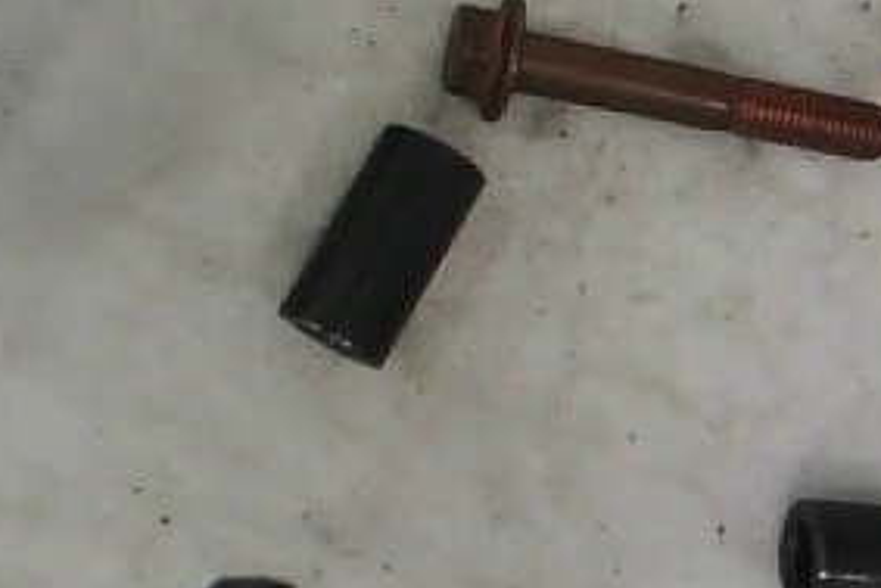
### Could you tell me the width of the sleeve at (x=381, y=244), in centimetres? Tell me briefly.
The sleeve at (x=381, y=244) has a width of 1.7 centimetres.

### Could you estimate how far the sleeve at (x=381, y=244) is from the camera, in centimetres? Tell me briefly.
The sleeve at (x=381, y=244) sits 22.3 centimetres from the camera.

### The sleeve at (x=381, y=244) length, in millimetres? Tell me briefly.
In real life, the sleeve at (x=381, y=244) is about 35 millimetres long.

